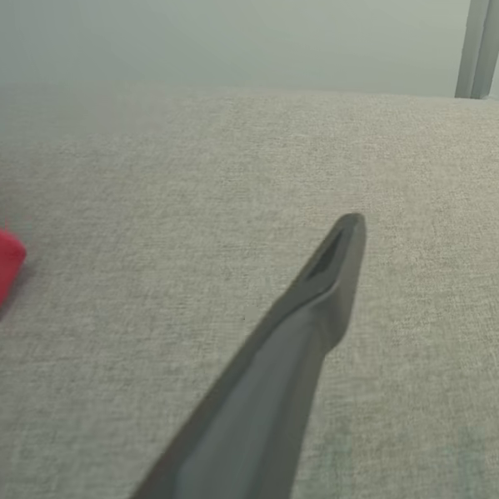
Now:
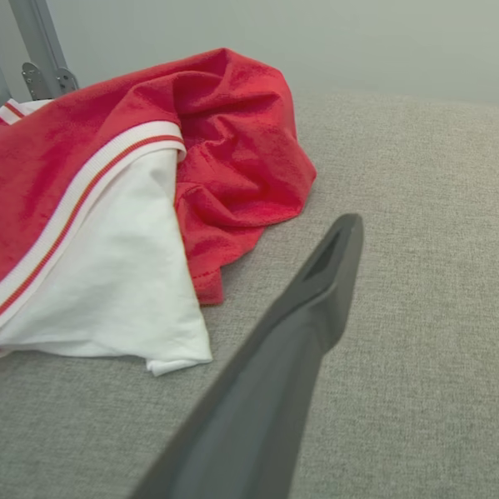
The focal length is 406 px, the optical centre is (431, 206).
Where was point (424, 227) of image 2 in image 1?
[209, 314]
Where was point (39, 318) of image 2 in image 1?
out of view
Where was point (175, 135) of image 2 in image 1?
out of view
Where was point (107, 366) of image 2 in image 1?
out of view
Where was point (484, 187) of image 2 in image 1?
[320, 225]
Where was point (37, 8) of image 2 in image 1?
out of view
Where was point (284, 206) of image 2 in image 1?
out of view
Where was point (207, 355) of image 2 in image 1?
out of view
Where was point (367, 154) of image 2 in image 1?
[149, 192]
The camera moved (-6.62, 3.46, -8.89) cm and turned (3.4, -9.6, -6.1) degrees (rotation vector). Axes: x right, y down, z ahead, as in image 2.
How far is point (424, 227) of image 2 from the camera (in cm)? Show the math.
In image 1: (209, 314)
Lens distortion: small
Corrected for the turn = (209, 314) rotated by (-3.4, 9.6, 6.1) degrees = (277, 312)
Shift in x = 277 - 424 = -147 px
Pixels from centre = 277 - 431 = -154 px
Depth = (focal length * move right - pixels from centre * move ahead) / shift = (406 * (-6.62) - (-154) * (-8.89)) / (-147) = (-2687.72 - 1369.06) / (-147) = -4056.78 / (-147) = 27.6 cm
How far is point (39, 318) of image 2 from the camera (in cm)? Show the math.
In image 1: out of view, so can't triangulate
Estimated depth ~ 16.8 cm
